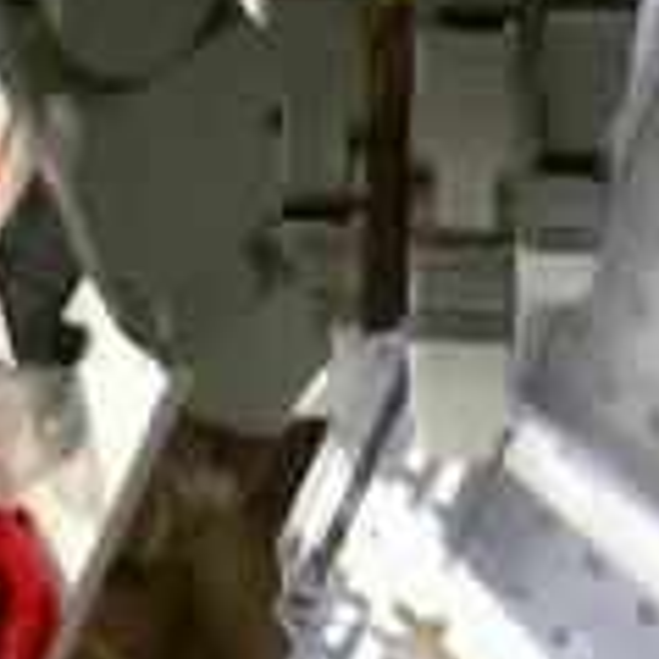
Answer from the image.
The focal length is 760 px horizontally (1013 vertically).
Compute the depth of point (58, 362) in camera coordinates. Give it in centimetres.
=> 72.4 centimetres
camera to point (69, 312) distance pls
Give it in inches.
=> 29.8 inches
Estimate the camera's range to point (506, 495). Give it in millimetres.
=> 329 millimetres
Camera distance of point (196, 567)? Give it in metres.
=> 1.596 metres
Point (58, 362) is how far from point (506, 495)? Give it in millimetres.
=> 510 millimetres
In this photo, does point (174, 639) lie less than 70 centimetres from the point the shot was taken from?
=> No
